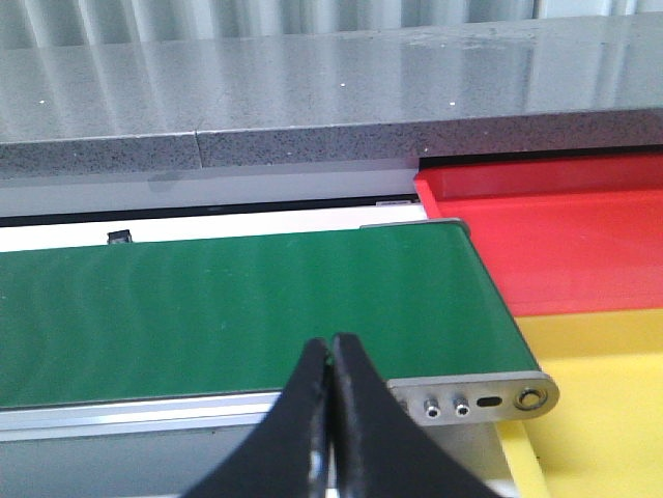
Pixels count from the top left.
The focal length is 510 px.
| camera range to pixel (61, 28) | 107.3 cm |
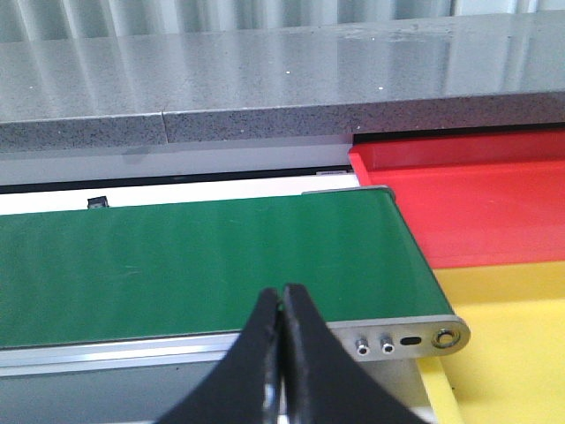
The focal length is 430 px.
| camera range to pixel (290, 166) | 55.7 cm |
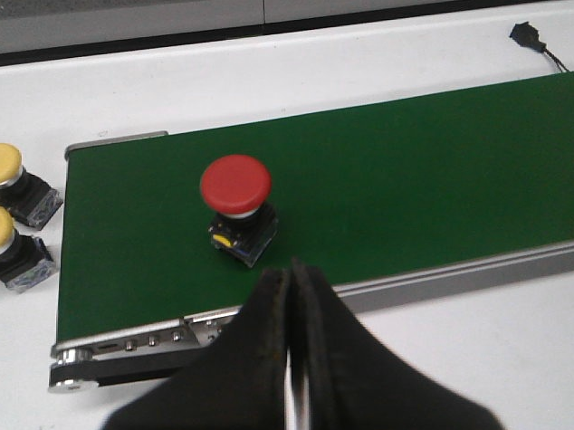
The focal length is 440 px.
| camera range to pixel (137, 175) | 33.1 cm |
